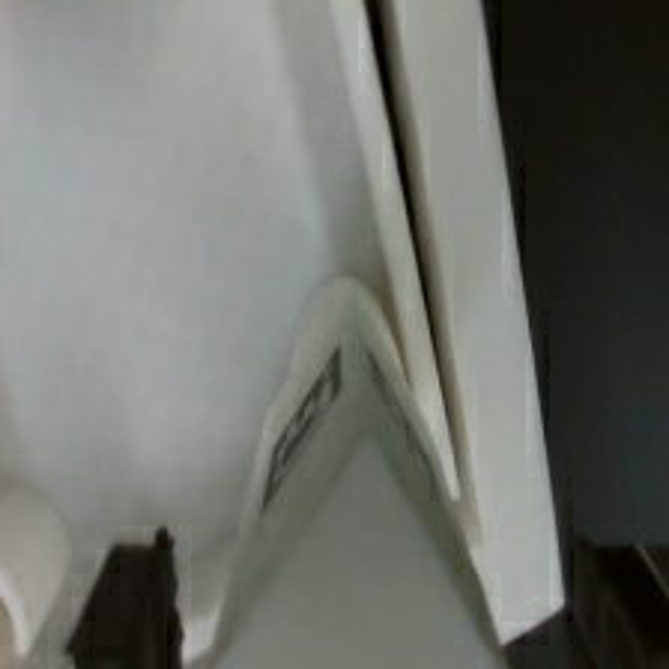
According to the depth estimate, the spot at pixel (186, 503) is 160 mm from the camera.
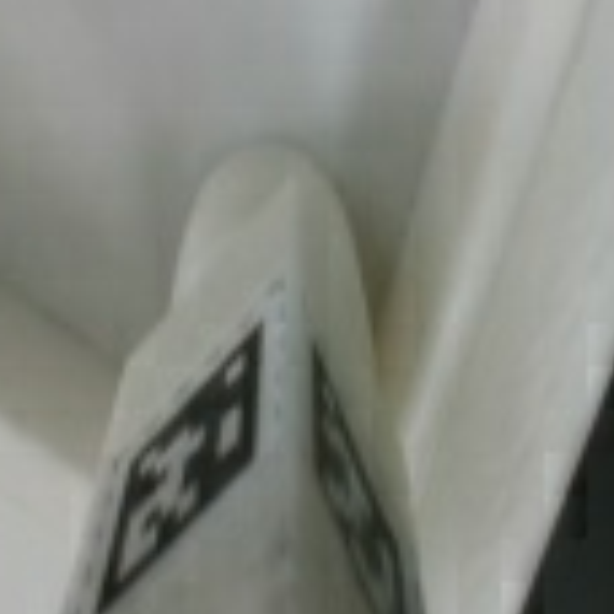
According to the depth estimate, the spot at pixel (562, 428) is 135 mm from the camera.
